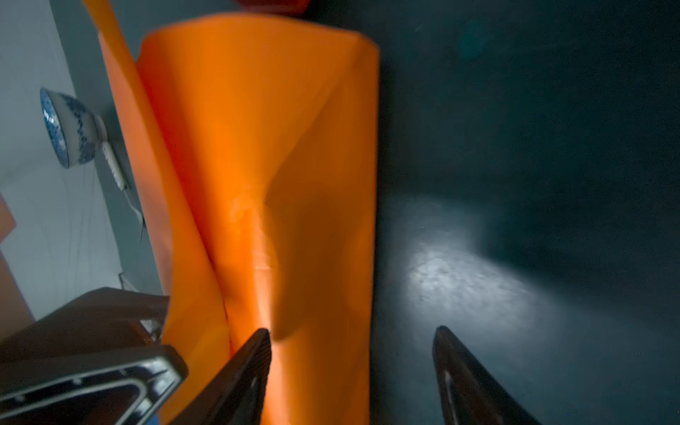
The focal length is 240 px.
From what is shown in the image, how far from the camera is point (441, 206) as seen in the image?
129mm

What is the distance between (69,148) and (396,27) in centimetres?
53.5

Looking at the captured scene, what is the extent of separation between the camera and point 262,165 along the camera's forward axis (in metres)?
0.088

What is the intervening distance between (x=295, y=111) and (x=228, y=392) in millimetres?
84

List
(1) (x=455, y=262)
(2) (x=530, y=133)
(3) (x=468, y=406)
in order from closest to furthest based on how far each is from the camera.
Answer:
(3) (x=468, y=406) → (2) (x=530, y=133) → (1) (x=455, y=262)

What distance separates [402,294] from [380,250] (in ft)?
0.098

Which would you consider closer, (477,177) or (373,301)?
(477,177)

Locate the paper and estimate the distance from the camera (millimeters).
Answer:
(258, 147), 88 millimeters

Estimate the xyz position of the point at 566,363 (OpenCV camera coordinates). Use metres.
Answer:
(0.100, 0.069, 0.110)

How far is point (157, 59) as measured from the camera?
0.094m

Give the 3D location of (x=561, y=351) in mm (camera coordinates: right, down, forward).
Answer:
(98, 64, 110)

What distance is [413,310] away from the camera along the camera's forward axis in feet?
0.497

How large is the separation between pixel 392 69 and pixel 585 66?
0.079m

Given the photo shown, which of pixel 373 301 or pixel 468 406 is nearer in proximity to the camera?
pixel 468 406

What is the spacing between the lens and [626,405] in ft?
0.331

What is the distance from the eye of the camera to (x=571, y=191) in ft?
0.320

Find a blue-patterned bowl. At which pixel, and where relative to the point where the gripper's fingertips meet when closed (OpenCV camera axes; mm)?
[69, 128], offset (-437, -162, 277)

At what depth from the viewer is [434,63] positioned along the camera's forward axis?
11.6 centimetres

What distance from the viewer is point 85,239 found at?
540mm
